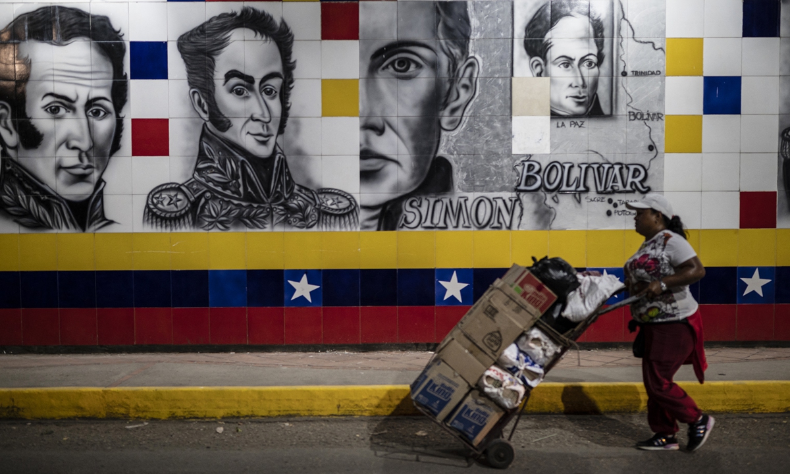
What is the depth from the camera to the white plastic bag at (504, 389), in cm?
387.7
